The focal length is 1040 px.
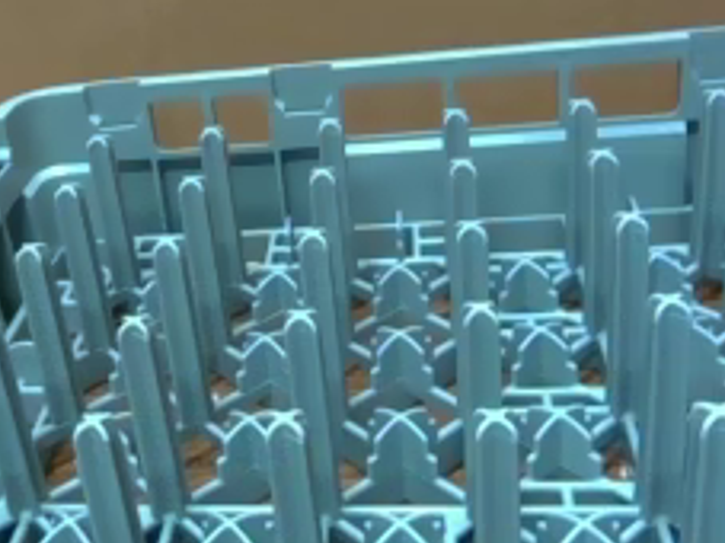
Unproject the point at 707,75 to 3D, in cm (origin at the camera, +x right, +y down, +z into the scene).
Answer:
(14.7, -8.7, 48.1)

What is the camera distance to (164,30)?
58.1cm

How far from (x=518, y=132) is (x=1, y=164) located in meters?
0.24

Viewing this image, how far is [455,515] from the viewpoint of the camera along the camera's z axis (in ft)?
1.14

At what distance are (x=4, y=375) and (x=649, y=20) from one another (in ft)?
1.30

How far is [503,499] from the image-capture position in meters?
0.29

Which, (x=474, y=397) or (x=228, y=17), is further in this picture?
(x=228, y=17)

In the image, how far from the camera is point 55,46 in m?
0.59

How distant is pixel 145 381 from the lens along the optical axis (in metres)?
0.33

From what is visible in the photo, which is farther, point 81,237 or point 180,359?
point 81,237

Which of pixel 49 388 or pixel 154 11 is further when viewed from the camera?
pixel 154 11

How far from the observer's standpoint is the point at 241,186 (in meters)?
0.51

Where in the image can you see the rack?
(448, 391)

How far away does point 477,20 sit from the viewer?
576mm

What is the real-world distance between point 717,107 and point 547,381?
139mm

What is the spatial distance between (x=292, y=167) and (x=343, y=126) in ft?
0.10

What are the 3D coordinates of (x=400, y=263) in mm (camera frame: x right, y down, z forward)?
(15, -4, 471)

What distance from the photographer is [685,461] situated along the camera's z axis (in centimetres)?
32.7
